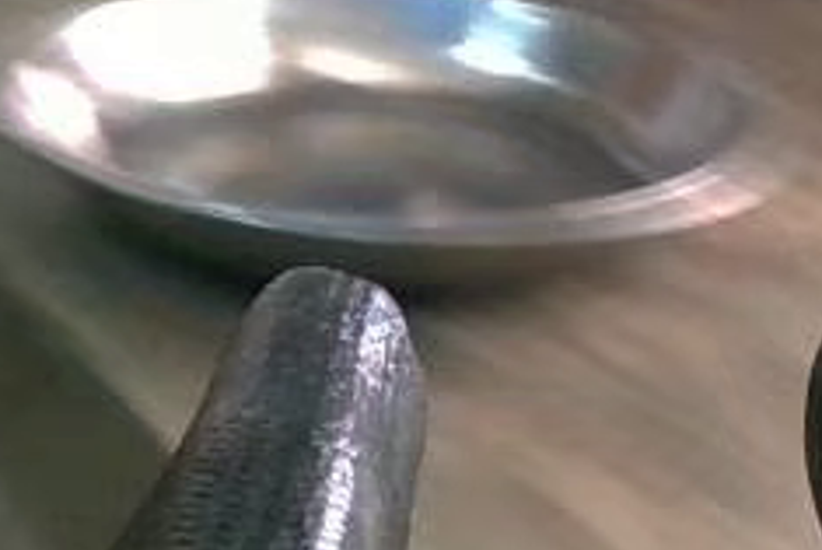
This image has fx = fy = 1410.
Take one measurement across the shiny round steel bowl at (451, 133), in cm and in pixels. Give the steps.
True span: about 17.0 cm
Edge pixels: (1, 133), (767, 133)
Span in the image = 767 - 1 = 766 px
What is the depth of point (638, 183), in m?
0.352
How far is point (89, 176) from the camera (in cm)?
28.5
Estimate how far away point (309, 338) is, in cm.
8.6
